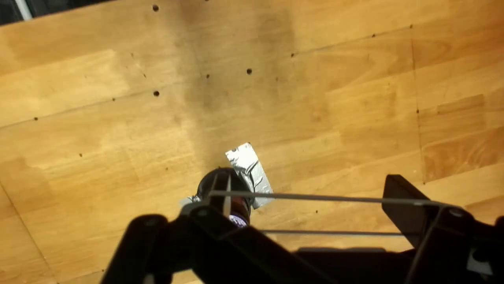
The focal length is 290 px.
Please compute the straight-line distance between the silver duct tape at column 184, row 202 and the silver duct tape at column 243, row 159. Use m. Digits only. 0.138
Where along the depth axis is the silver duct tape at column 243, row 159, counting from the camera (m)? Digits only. 0.524
